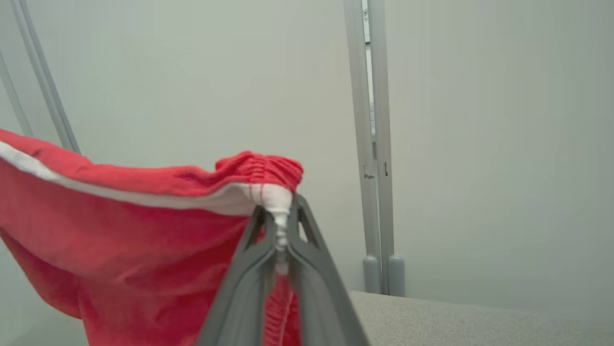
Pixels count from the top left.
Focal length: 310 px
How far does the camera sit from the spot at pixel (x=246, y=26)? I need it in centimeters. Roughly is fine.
Its depth is about 69 cm.

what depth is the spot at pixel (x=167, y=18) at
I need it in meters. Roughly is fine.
0.72 m or so.

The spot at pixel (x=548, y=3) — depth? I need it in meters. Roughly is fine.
The camera is 0.56 m from the spot at pixel (x=548, y=3).

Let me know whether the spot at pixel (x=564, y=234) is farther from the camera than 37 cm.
Yep.

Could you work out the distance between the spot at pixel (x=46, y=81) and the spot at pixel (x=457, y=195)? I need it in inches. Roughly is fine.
Around 46 in.

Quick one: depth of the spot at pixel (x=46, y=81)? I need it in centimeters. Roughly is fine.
82 cm.

